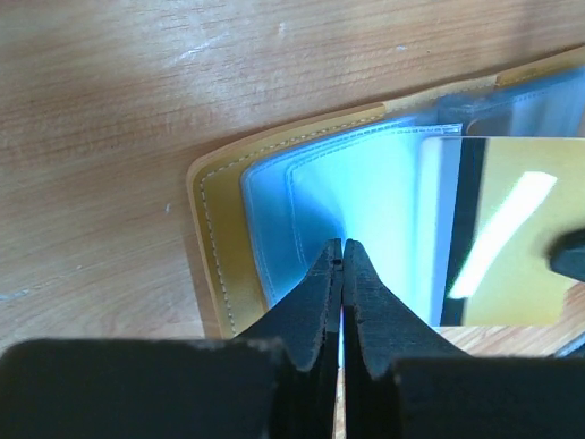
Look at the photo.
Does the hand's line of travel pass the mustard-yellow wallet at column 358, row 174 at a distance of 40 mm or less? Yes
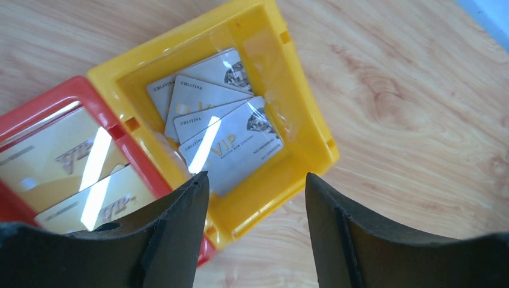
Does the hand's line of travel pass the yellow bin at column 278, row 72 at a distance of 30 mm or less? Yes
